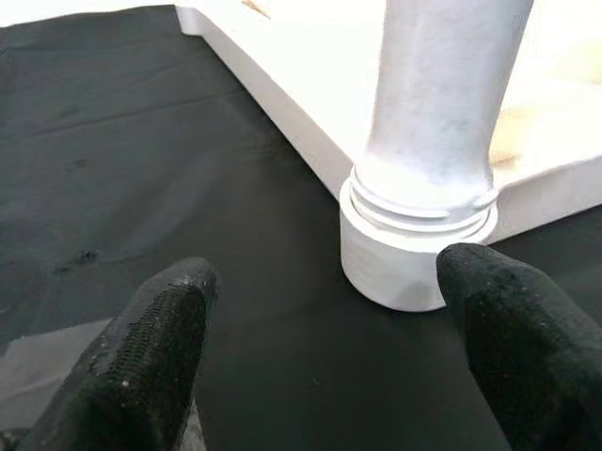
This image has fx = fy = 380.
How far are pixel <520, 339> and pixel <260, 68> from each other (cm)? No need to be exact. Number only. 24
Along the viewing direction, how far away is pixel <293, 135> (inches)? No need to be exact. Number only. 9
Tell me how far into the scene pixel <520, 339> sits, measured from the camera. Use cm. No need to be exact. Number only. 7
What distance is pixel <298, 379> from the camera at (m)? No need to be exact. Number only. 0.14
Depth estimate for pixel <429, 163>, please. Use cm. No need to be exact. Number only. 11
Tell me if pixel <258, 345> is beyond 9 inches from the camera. No.
